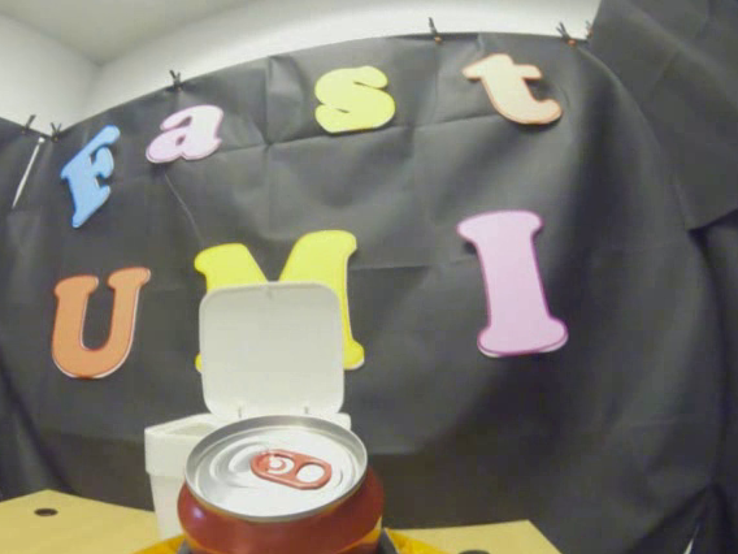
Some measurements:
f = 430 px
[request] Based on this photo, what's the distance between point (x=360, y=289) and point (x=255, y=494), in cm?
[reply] 70.2 cm
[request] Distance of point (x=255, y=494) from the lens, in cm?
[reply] 9.1 cm
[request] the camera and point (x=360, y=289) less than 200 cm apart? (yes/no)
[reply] Yes
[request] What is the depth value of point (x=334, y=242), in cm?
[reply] 83.4 cm
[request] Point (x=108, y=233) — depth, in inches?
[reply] 36.7 in
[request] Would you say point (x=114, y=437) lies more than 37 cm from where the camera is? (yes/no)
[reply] Yes
